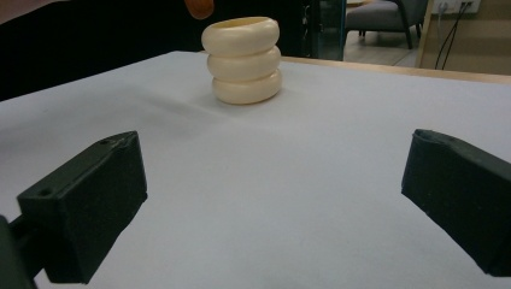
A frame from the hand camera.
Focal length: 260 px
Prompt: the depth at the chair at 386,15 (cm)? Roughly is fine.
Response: Roughly 298 centimetres.

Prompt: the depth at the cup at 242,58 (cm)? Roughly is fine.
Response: Roughly 33 centimetres.

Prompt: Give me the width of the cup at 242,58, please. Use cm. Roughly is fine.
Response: Roughly 10 centimetres.

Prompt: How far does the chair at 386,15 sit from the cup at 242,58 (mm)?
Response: Roughly 3358 millimetres.

